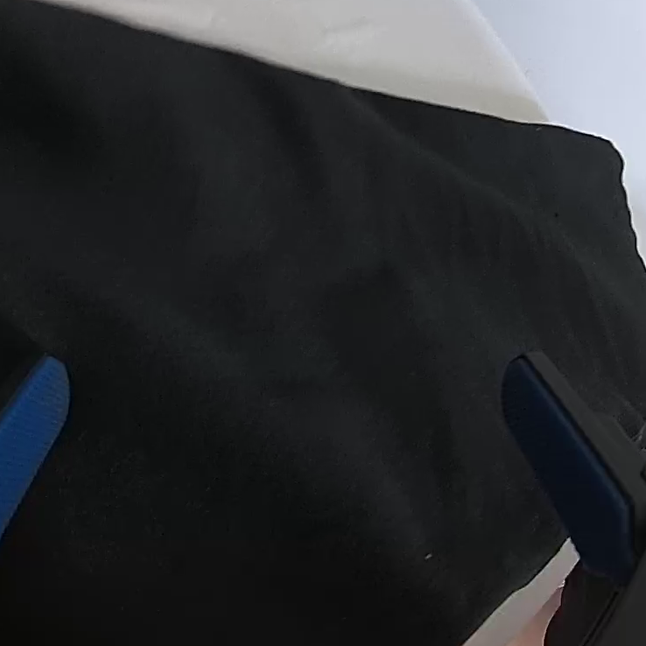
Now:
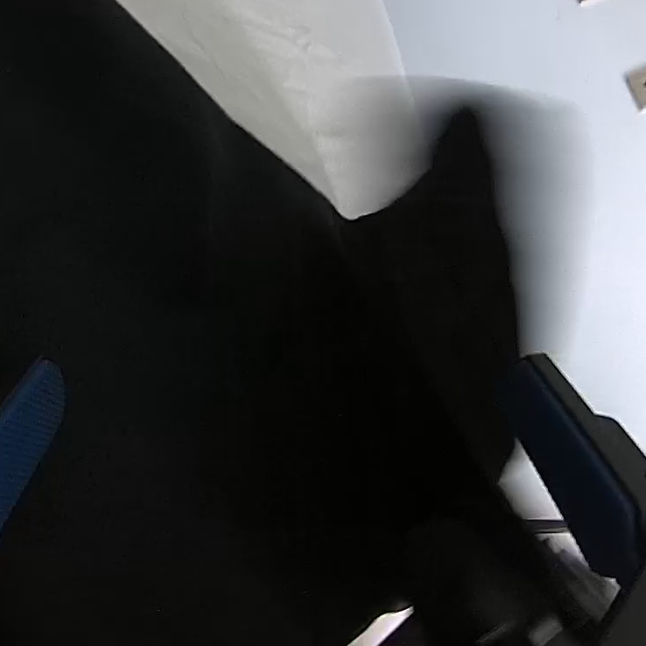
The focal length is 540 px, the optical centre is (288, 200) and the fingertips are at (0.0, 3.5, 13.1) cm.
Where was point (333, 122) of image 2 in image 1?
[347, 15]
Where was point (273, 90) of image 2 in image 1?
[264, 6]
